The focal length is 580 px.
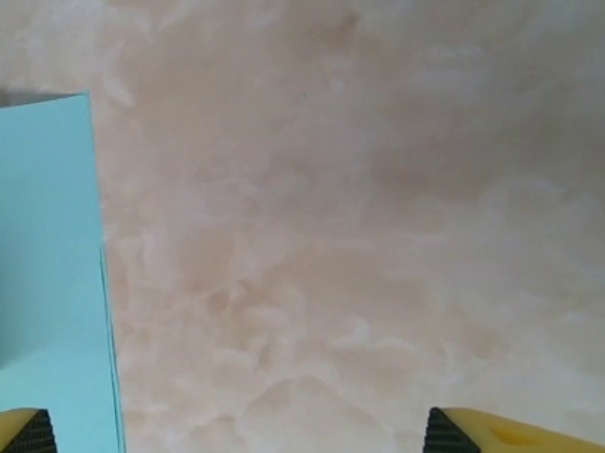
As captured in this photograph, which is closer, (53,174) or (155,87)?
(155,87)

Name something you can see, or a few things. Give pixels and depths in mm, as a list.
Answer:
- paper (2,212): 234 mm

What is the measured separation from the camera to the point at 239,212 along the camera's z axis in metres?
0.185

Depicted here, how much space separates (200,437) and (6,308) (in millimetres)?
106

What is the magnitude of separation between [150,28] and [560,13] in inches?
5.09

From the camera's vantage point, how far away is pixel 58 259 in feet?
0.720

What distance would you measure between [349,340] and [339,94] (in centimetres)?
7.1

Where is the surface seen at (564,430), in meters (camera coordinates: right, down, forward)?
(0.062, 0.049, 0.147)

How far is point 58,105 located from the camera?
22.0 cm

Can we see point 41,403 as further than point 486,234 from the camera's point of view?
Yes

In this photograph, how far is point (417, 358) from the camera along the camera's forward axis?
0.161 meters

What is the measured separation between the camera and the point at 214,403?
18.8 centimetres

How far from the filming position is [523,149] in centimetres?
15.0

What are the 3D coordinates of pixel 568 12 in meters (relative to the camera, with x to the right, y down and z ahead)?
(0.064, -0.052, 0.146)

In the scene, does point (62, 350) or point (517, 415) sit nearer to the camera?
point (517, 415)

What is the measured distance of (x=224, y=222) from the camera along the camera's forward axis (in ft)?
0.614

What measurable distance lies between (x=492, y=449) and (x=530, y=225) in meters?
0.083

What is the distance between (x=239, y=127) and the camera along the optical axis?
18.5cm
